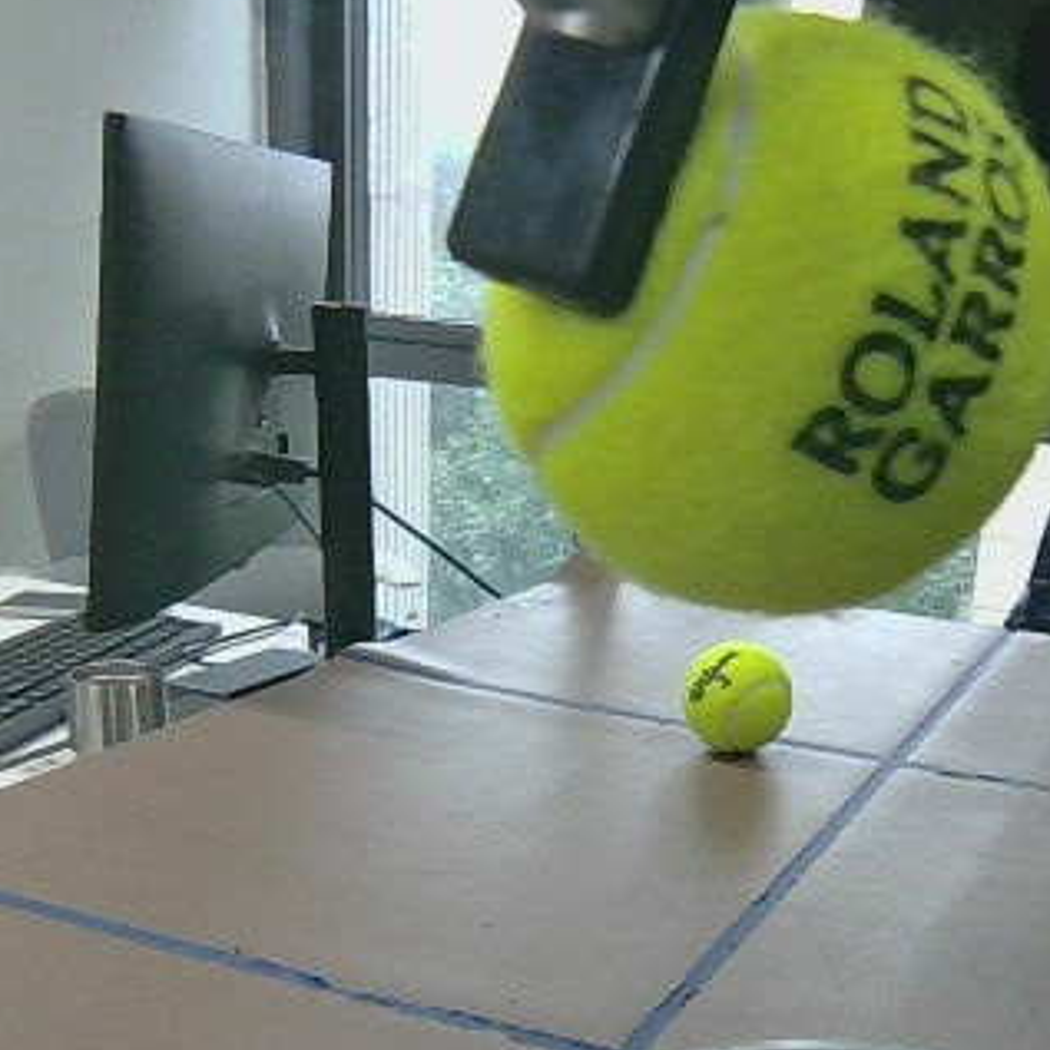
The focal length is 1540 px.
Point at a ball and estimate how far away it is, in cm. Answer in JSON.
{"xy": [733, 697], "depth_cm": 91.4}
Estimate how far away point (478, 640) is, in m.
1.165
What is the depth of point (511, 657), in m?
1.119
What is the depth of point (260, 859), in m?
0.741
